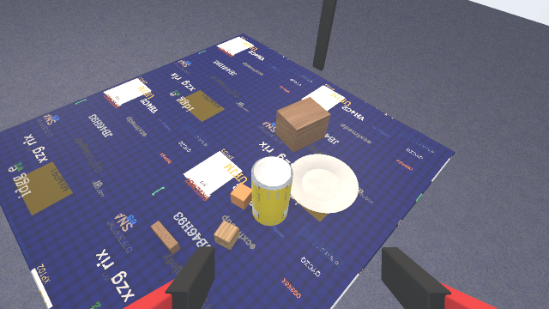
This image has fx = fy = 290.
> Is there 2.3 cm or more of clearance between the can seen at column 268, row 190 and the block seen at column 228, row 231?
Yes
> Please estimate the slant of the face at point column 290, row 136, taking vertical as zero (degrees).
About 0 degrees
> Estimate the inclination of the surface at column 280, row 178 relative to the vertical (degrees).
About 89 degrees
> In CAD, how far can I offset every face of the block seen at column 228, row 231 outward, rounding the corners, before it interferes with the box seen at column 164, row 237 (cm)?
About 5.8 cm
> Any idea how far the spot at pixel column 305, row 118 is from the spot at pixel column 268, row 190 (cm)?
About 23.5 cm
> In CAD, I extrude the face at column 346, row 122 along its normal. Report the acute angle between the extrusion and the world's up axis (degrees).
About 0 degrees
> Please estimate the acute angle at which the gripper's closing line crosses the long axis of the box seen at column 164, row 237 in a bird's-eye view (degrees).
About 43 degrees
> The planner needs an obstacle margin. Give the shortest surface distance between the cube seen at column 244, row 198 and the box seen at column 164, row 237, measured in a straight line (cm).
About 11.9 cm
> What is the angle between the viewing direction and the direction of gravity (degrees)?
About 41 degrees
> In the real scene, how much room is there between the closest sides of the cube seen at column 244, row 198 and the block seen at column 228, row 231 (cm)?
About 4.7 cm
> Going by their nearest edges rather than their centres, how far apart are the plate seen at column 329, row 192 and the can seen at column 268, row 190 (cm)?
About 1.5 cm
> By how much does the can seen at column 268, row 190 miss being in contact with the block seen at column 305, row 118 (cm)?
About 12.2 cm
